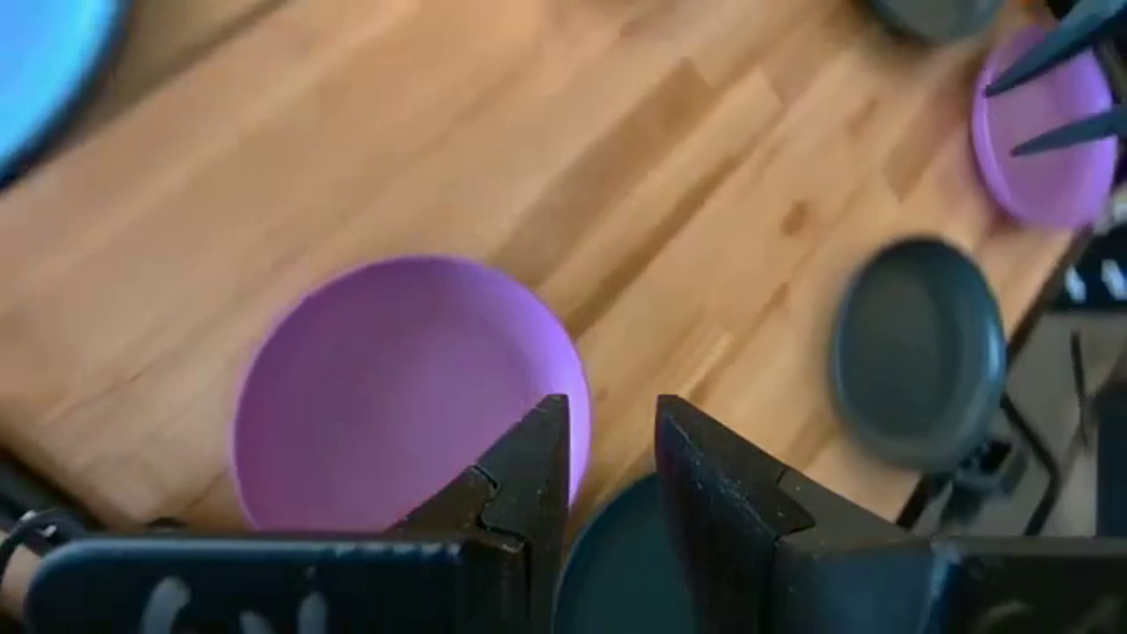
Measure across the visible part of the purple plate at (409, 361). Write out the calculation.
Physical size ≈ 18.9 cm
Edge pixels: (236, 418), (579, 364)
Size in pixels = √((579 − 236)² + (418 − 364)²) = 347 px
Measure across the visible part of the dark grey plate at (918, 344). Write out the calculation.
Physical size ≈ 19.2 cm
Edge pixels: (917, 238), (917, 469)
Size in pixels = 469 − 238 = 231 px
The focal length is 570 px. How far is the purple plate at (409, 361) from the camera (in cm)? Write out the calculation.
Distance = focal length × physical size / size in pixels = 570 × 18.9 / 347 = 31.0 cm
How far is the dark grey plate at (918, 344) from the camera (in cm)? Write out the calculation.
Distance = focal length × physical size / size in pixels = 570 × 19.2 / 231 = 47.4 cm
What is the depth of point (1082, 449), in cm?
205.3
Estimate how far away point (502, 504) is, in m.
0.063
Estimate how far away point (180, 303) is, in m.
0.299
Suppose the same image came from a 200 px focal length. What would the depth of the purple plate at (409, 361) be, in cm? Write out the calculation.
Distance = focal length × physical size / size in pixels = 200 × 18.9 / 347 = 10.9 cm
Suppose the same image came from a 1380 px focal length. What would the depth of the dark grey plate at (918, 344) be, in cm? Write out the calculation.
Distance = focal length × physical size / size in pixels = 1380 × 19.2 / 231 = 114.7 cm
